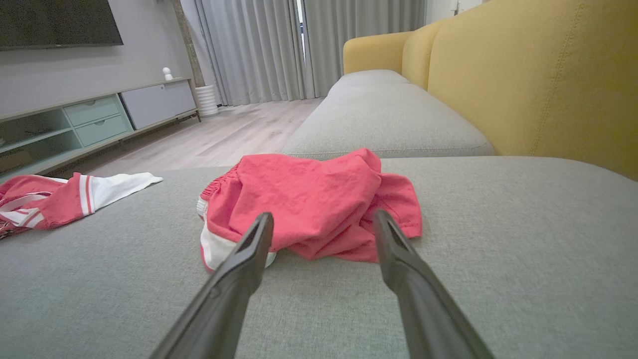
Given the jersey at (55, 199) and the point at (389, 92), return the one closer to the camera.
That would be the jersey at (55, 199).
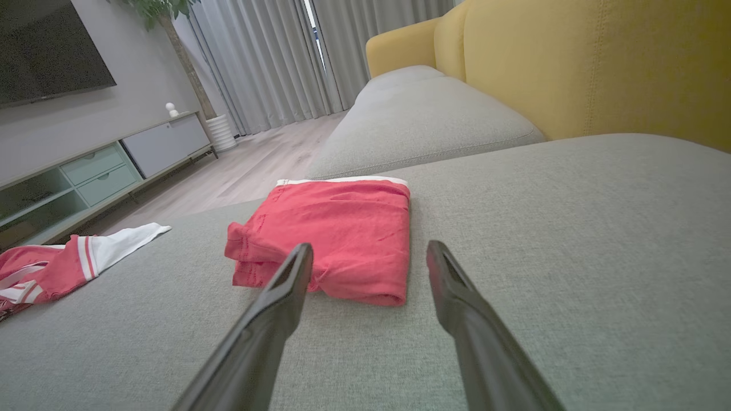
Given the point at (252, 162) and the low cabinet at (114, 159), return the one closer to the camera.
That would be the low cabinet at (114, 159).
